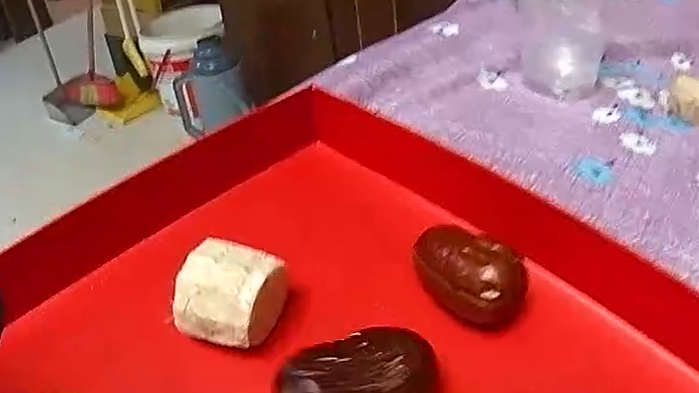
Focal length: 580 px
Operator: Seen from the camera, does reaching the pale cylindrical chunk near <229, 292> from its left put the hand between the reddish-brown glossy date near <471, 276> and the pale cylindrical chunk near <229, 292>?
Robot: no
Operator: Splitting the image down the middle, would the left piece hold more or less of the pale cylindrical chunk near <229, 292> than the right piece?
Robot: more
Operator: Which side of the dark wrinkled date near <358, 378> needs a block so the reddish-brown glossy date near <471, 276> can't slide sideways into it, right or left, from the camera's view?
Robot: right
